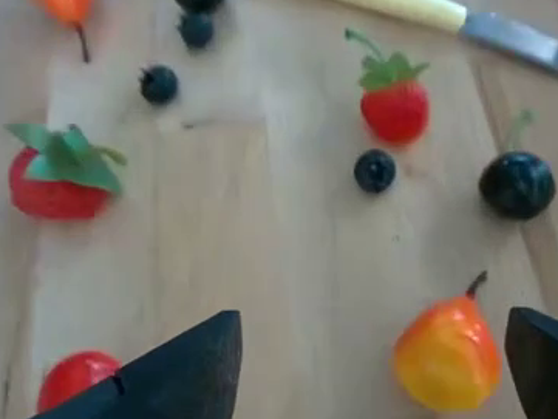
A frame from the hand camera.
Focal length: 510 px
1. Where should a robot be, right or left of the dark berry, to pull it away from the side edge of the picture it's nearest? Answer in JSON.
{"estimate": "left"}
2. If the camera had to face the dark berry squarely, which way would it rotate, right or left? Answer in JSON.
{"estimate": "right"}
